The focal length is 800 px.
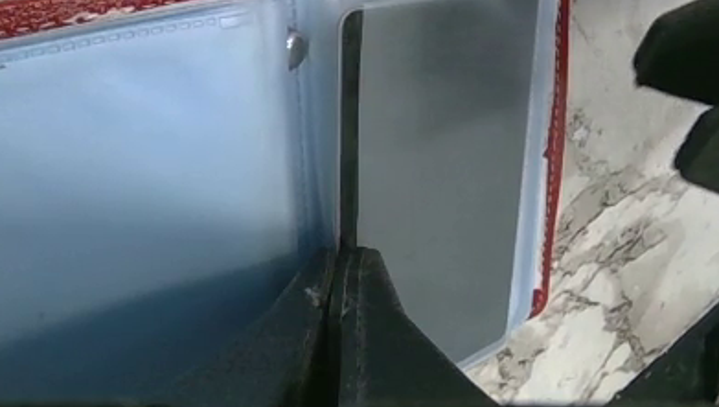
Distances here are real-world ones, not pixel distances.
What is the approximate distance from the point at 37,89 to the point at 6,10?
0.011m

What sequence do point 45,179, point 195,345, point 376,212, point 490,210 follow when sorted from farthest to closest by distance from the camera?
point 490,210, point 376,212, point 195,345, point 45,179

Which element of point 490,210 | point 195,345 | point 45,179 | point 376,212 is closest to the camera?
point 45,179

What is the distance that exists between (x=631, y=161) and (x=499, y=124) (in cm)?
8.8

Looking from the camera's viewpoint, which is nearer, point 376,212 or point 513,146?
point 376,212

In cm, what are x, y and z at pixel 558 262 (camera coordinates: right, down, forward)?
(5.7, 1.7, 23.0)

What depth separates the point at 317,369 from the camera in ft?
0.320

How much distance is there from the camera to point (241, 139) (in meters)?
0.128

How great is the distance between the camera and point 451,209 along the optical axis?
0.561ft

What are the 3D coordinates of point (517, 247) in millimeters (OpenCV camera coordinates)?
(38, 10, 192)

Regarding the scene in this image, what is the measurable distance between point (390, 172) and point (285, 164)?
2.7 cm

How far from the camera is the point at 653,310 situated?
0.291 metres

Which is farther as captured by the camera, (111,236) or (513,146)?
(513,146)

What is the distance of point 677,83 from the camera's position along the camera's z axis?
6.13 inches

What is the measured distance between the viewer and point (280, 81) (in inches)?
5.15

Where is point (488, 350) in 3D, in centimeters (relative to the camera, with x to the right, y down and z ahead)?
(3.2, 3.6, 19.6)

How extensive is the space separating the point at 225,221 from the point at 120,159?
0.86 inches

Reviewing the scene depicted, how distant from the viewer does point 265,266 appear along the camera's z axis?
0.456ft

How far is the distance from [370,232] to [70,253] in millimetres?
60

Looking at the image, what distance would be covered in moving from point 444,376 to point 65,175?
2.34 inches

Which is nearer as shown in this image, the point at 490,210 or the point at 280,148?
the point at 280,148

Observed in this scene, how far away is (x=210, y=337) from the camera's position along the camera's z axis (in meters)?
0.135

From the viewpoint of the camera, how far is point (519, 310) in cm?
20.1
